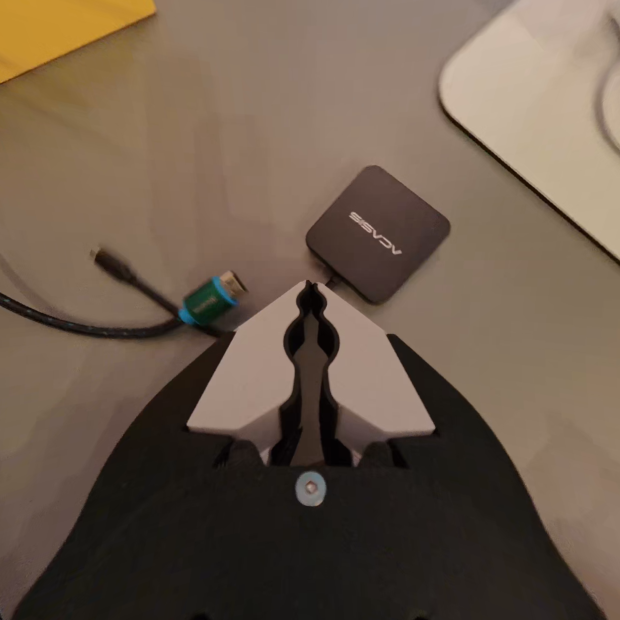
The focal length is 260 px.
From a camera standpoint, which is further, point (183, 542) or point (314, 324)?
point (314, 324)

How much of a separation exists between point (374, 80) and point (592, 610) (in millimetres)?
236

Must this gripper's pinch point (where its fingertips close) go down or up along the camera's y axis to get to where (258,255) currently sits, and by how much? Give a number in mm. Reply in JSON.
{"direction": "up", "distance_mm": 20}

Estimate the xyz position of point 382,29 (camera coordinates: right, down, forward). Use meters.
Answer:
(0.048, -0.187, 0.174)

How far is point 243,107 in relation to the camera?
0.179m

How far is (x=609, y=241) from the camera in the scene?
0.142 metres

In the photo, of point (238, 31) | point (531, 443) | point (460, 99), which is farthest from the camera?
point (238, 31)

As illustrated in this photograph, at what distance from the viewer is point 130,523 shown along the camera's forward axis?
0.147 feet

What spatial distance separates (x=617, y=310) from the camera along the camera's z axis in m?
0.141

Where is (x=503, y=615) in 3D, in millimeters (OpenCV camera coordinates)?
(27, 43, 37)

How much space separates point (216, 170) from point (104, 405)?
170 mm

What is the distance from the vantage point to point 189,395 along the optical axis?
7.2 cm

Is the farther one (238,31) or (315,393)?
(238,31)

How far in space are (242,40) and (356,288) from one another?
0.197m

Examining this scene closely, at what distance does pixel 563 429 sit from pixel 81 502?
282 mm

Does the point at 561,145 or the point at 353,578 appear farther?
the point at 561,145

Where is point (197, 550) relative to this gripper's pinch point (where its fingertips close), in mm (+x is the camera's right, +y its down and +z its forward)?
(-18, 54, -111)

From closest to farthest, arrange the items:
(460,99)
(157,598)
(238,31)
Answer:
1. (157,598)
2. (460,99)
3. (238,31)

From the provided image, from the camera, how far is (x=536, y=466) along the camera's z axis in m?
0.137

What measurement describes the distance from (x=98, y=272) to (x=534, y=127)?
0.289 m

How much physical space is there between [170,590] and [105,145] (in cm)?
25.2

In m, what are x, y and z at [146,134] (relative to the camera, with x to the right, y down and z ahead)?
(-0.116, -0.124, 0.184)

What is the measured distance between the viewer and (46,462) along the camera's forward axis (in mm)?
166

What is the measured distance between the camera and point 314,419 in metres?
0.152

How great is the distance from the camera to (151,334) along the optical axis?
0.163 m

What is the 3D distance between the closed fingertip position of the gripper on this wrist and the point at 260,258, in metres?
0.039

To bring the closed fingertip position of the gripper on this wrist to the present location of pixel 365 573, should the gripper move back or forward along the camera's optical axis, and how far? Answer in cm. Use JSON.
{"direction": "back", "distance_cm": 11.3}
